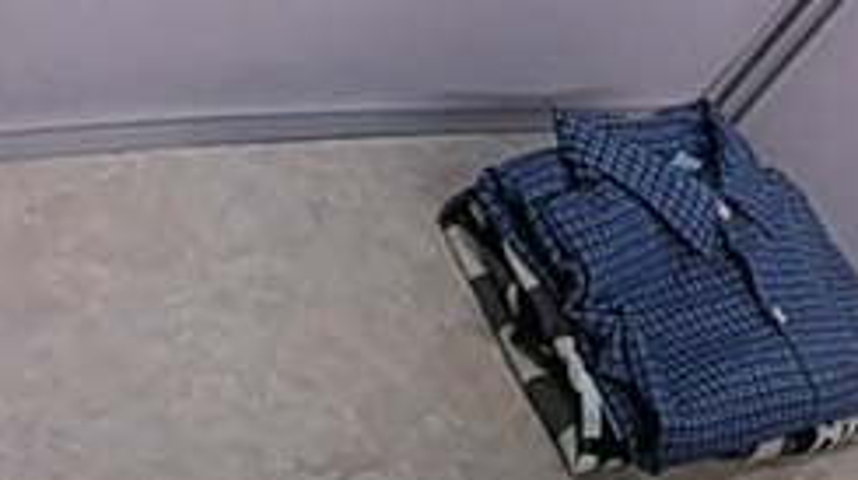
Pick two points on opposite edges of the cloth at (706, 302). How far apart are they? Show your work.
Real size ≈ 22.3 cm
Endpoints: (592, 114), (784, 432)
Apparent size = sqrt((784 - 592)^2 + (432 - 114)^2) = 371 px
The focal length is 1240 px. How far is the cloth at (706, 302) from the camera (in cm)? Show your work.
Distance from the camera = focal length * real size / apparent size = 1240 * 22.3 / 371 = 74.5 cm
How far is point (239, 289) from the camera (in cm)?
61.5
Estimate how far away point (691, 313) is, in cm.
72.2
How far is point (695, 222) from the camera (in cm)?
73.7
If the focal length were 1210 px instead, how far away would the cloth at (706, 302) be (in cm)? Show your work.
Distance from the camera = focal length * real size / apparent size = 1210 * 22.3 / 371 = 72.7 cm
